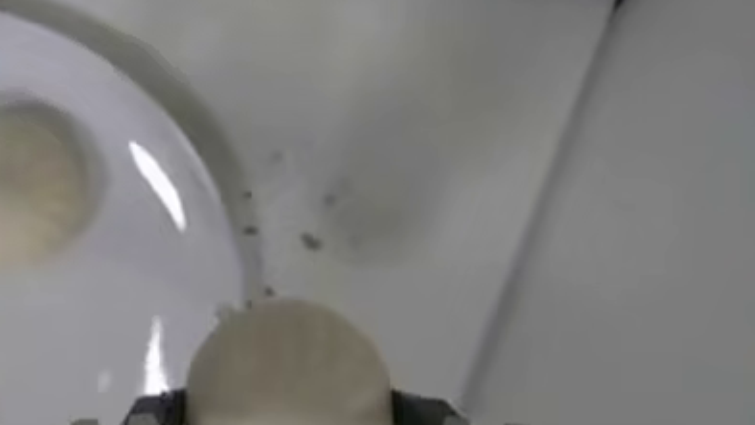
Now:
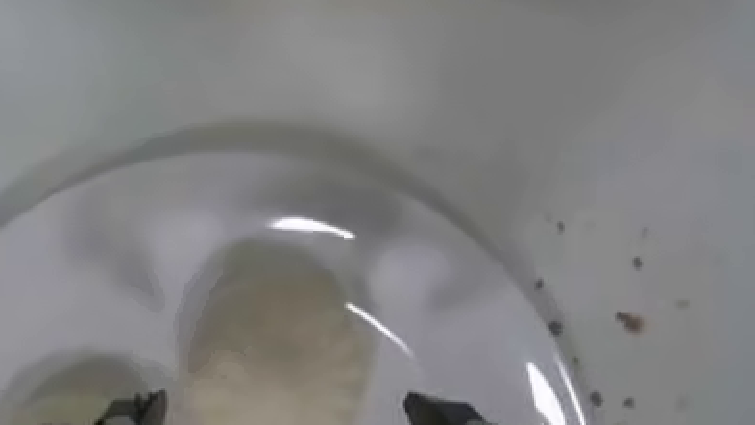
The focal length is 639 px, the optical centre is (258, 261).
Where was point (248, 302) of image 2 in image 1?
out of view
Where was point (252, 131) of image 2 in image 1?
[41, 8]
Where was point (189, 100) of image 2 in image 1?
out of view
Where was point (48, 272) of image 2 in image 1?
out of view
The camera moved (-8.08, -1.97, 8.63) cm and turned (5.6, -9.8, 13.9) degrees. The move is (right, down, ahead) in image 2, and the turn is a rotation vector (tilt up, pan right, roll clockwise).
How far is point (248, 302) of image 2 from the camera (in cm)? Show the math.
Same point in image 1: out of view, so can't triangulate
Depth ≈ 25.7 cm
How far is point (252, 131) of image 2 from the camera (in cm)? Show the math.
Same point in image 1: (41, 8)
Lens distortion: small
Corrected for the turn = (41, 8) rotated by (-5.6, 9.8, -13.9) degrees = (118, 129)
Parallax in x = 118 − 252 = -134 px
Pixels from centre = 118 − 258 = -140 px
Depth = (focal length × move right − pixels from centre × move ahead) / parallax = (639 × (-8.08) − (-140) × 8.63) / (-134) = (-5163.12 − (-1208.2)) / (-134) = -3954.92 / (-134) = 29.5 cm
